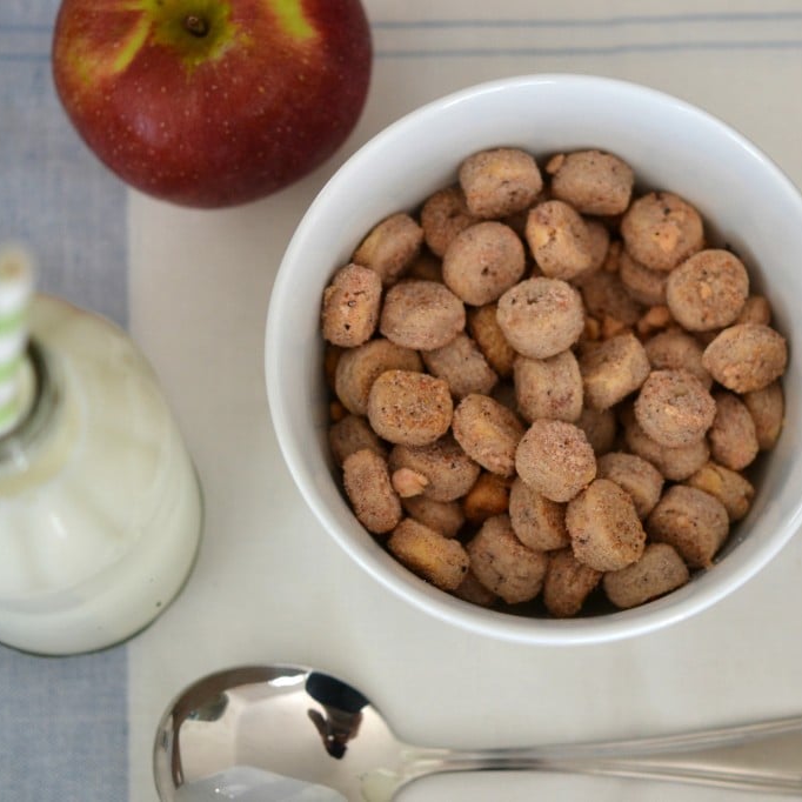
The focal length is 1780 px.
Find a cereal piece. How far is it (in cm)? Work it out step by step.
Location: (540, 316)
Opposite edges: (499, 318), (585, 315)
Size in the image = sqrt((585 - 499)^2 + (318 - 315)^2) = 86 px
Real size: about 1.9 cm
Depth = focal length * real size / size in the image = 1780 * 1.9 / 86 = 39.3 cm
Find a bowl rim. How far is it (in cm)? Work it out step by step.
Location: (514, 621)
Opposite edges: (355, 154), (721, 597)
Size in the image = sqrt((721 - 355)^2 + (597 - 154)^2) = 575 px
Real size: about 12.3 cm
Depth = focal length * real size / size in the image = 1780 * 12.3 / 575 = 38.1 cm
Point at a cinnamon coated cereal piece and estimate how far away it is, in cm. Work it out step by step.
Location: (605, 527)
Opposite edges: (589, 483), (617, 568)
Size in the image = sqrt((617 - 589)^2 + (568 - 483)^2) = 89 px
Real size: about 2.0 cm
Depth = focal length * real size / size in the image = 1780 * 2.0 / 89 = 40.0 cm
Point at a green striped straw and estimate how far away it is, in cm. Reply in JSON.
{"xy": [6, 334], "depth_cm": 30.2}
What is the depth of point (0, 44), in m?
0.45
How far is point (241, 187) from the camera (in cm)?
42.1
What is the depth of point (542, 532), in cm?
39.6
